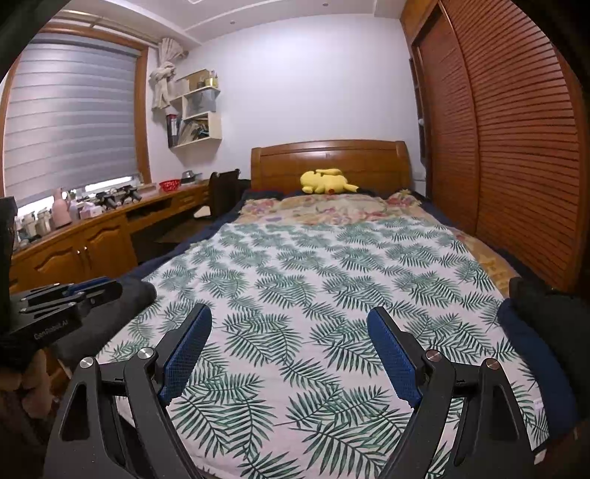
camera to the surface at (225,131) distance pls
212.2 cm
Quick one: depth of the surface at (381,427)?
21.7 cm
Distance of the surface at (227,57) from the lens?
182.6 cm
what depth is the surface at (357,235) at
97.7 cm
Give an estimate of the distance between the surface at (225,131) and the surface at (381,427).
250.2 cm
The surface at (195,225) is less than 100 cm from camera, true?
nope
